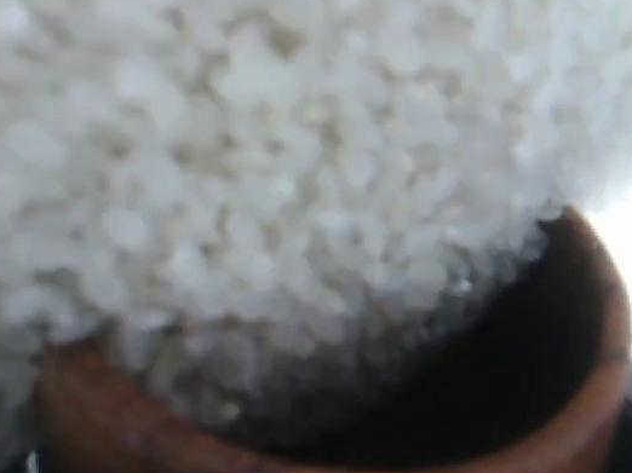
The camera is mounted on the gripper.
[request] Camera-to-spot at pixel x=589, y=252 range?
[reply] Approximately 8.7 centimeters.
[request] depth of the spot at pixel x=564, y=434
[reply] I'd estimate 6.7 centimeters.
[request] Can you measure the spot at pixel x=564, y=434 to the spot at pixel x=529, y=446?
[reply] roughly 0.5 centimeters
